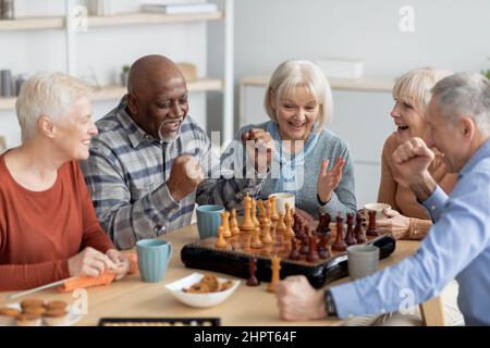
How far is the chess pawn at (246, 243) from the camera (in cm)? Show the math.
Endpoints: (246, 232), (245, 251)
Real size ≈ 5.1 cm
Size in pixels = √((246 − 245)² + (251 − 232)²) = 19 px
Focal length ≈ 910 px
Distance from the camera = focal length × real size ÷ size in pixels = 910 × 5.1 ÷ 19 = 244.3 cm
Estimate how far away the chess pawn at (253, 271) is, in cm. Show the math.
Endpoints: (253, 257), (253, 286)
Real size ≈ 7.3 cm
Size in pixels = 286 − 257 = 29 px
Distance from the camera = focal length × real size ÷ size in pixels = 910 × 7.3 ÷ 29 = 229.1 cm
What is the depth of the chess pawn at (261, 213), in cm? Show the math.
Endpoints: (259, 200), (261, 223)
Real size ≈ 6.7 cm
Size in pixels = √((261 − 259)² + (223 − 200)²) = 23 px
Distance from the camera = focal length × real size ÷ size in pixels = 910 × 6.7 ÷ 23 = 265.1 cm
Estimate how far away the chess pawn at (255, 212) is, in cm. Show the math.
Endpoints: (252, 198), (256, 226)
Real size ≈ 8.1 cm
Size in pixels = √((256 − 252)² + (226 − 198)²) = 28 px
Distance from the camera = focal length × real size ÷ size in pixels = 910 × 8.1 ÷ 28 = 263.2 cm
